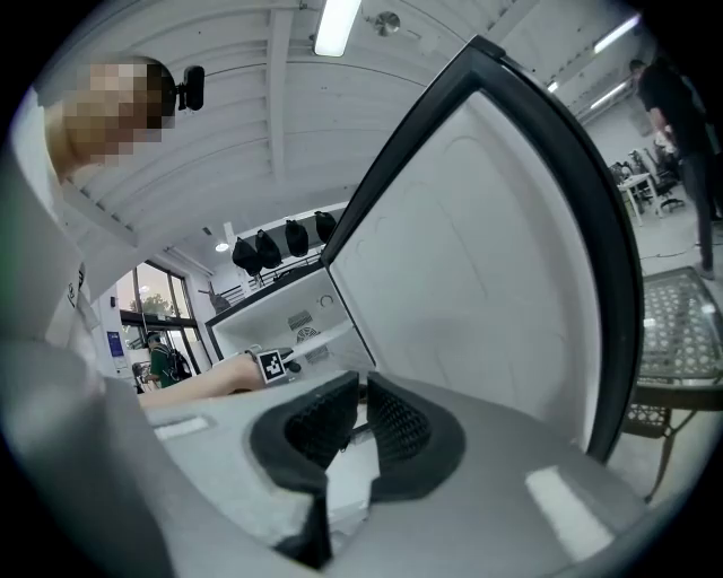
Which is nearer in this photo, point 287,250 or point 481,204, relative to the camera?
point 481,204

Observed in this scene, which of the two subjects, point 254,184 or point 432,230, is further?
point 254,184

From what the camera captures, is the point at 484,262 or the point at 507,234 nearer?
the point at 507,234

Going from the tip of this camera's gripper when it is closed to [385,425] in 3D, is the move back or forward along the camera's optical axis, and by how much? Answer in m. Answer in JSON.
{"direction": "back", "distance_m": 0.029}

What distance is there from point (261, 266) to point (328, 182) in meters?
1.845

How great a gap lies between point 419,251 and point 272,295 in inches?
14.72

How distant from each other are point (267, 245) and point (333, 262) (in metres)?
0.899

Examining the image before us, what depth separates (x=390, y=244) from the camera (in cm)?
20.7

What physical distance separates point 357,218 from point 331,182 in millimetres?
2490

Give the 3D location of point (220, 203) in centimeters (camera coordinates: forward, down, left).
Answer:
(157.6, -98.2, 168.8)

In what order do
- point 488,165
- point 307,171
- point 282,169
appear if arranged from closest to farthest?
point 488,165 → point 282,169 → point 307,171

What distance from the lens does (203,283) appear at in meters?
4.309

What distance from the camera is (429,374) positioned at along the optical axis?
227mm

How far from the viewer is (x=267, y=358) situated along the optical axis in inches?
10.29

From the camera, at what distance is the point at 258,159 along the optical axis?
1.424 m

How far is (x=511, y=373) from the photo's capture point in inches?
4.89

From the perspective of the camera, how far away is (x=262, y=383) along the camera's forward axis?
0.243 meters

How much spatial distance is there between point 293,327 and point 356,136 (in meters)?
2.363

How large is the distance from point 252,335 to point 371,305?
19.66 inches

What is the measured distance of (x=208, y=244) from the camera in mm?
3702

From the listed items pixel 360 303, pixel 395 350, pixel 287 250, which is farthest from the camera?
pixel 287 250

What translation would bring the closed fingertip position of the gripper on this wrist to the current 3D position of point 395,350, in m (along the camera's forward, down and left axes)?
(0.174, 0.059, -0.066)

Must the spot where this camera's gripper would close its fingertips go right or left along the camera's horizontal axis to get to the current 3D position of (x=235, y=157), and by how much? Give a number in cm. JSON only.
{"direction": "left", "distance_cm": 127.6}

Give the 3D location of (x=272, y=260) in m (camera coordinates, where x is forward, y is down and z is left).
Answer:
(1.017, -0.164, 0.572)

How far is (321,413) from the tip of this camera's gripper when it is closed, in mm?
42

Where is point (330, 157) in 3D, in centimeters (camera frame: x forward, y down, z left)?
(191.9, -169.5, 41.4)

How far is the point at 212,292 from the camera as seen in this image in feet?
3.307
